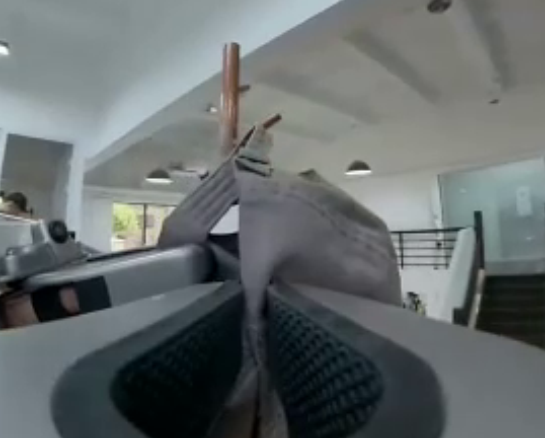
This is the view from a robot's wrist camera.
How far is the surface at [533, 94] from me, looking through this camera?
450.3 cm from the camera.
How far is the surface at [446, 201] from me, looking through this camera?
666.7 cm from the camera.
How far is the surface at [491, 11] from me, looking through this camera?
257.6 cm from the camera.
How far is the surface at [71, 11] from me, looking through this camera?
257.9 cm from the camera.
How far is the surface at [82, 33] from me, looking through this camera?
297.3 cm from the camera.
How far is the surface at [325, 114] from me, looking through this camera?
585.2 cm from the camera.
